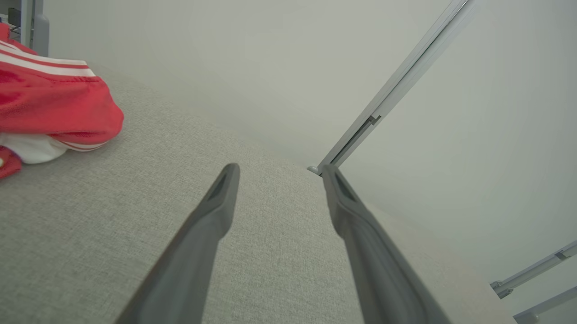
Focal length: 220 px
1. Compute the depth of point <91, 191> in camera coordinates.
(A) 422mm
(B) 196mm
B
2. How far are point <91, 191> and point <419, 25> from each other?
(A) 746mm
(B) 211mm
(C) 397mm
A
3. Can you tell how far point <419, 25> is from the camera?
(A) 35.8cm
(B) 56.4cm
B
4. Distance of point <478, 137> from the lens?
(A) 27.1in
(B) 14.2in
A
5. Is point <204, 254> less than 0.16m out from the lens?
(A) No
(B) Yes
B
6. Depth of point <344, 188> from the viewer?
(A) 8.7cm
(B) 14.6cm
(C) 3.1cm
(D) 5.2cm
A
